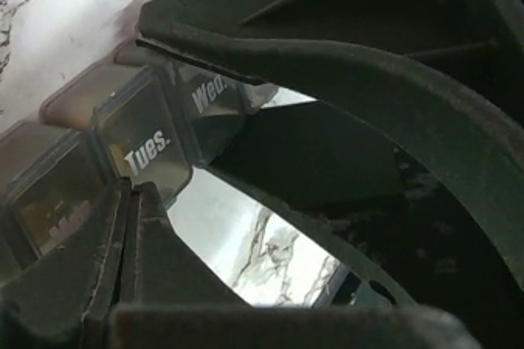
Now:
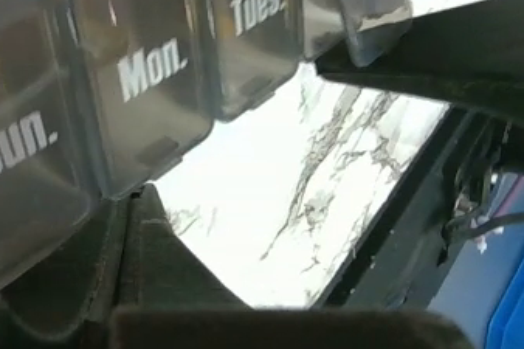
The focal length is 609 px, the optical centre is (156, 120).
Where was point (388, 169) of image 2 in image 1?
hidden
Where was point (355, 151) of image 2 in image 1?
hidden
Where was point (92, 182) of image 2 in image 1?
moved
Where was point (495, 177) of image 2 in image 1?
hidden
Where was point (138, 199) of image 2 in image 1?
on the gripper
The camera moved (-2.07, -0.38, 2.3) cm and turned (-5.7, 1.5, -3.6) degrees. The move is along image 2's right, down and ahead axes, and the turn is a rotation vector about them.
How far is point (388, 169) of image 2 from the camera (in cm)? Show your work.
Match in image 1: hidden, so can't triangulate
Depth by eye ≈ 30.4 cm
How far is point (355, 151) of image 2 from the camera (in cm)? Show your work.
Match in image 1: hidden, so can't triangulate
Depth by eye ≈ 26.4 cm
